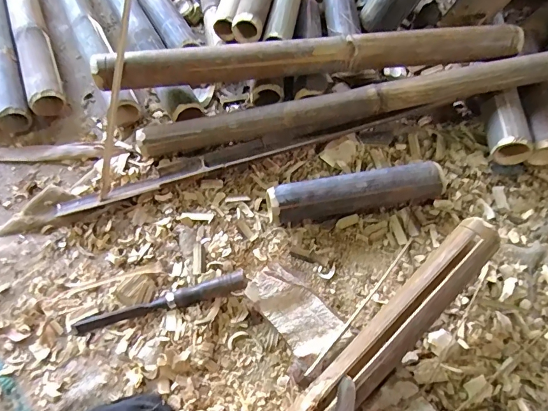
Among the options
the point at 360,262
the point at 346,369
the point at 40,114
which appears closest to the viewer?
the point at 346,369

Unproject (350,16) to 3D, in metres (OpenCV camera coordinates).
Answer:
(0.135, -0.335, 0.717)

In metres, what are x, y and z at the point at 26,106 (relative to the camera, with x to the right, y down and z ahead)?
(-0.409, -0.163, 0.666)

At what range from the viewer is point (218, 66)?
60.3cm

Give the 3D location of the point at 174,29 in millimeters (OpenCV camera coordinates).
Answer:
(-177, -313, 719)

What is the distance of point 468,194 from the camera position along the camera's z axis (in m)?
0.63

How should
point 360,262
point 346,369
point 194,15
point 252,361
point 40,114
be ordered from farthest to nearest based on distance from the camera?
1. point 194,15
2. point 40,114
3. point 360,262
4. point 252,361
5. point 346,369

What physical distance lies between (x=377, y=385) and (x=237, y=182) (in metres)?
0.35

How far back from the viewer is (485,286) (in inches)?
21.89

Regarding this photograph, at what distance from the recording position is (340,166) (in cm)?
64.3

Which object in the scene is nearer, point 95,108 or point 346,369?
point 346,369

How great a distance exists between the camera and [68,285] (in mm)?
569

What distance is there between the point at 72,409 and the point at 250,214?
34.2cm

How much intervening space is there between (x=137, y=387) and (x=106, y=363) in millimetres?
55

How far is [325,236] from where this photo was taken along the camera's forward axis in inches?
23.57

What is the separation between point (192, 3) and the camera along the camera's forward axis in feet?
2.62

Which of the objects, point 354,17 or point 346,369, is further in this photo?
point 354,17

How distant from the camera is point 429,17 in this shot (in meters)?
0.77

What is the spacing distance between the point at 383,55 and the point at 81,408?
647 mm

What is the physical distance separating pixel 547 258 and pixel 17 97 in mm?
872

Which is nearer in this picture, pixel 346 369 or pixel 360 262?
pixel 346 369

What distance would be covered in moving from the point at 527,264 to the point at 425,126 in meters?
0.26

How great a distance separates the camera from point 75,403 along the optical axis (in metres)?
0.50
